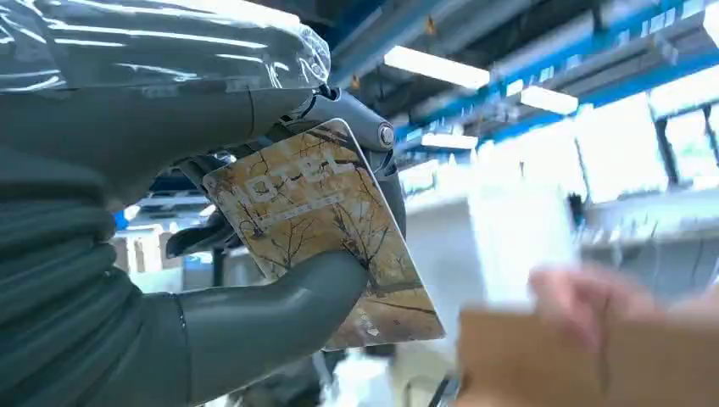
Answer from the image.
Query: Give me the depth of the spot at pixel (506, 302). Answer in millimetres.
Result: 403 millimeters
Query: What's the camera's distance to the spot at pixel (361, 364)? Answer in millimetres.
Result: 338 millimeters
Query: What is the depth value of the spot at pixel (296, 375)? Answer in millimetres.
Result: 494 millimeters
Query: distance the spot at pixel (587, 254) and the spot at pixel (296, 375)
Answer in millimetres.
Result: 2473 millimeters
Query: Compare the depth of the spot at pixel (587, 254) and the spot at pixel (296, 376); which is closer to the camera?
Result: the spot at pixel (296, 376)
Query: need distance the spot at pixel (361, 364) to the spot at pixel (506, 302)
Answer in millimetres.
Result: 178 millimeters
